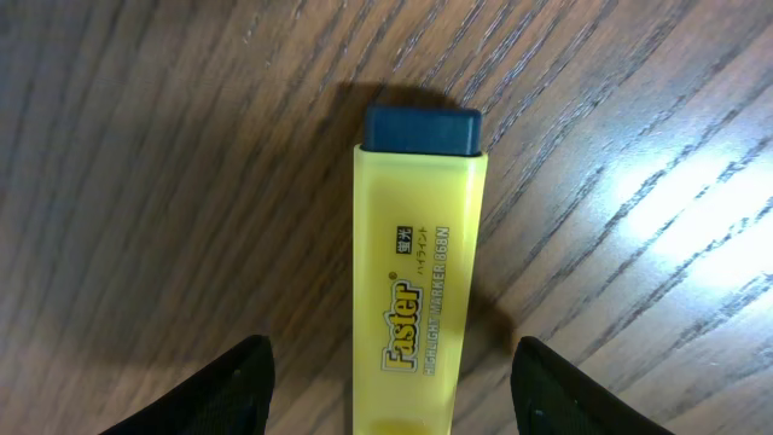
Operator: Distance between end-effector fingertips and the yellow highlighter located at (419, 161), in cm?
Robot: roughly 5.1 cm
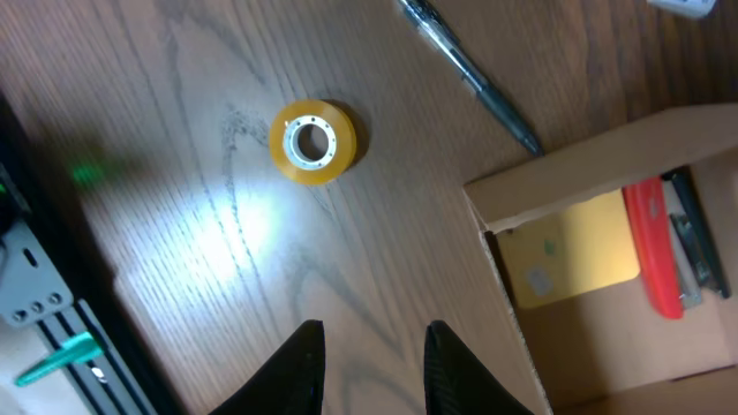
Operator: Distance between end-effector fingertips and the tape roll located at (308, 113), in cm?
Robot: roughly 17.6 cm
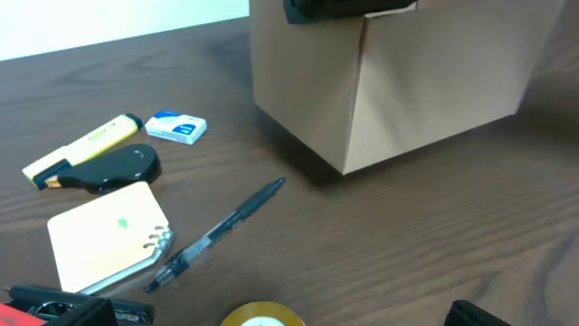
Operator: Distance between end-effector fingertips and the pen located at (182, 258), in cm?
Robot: roughly 17.6 cm
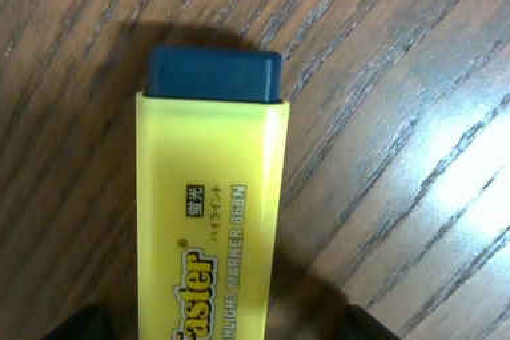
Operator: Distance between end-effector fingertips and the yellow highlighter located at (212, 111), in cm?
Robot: roughly 5.1 cm
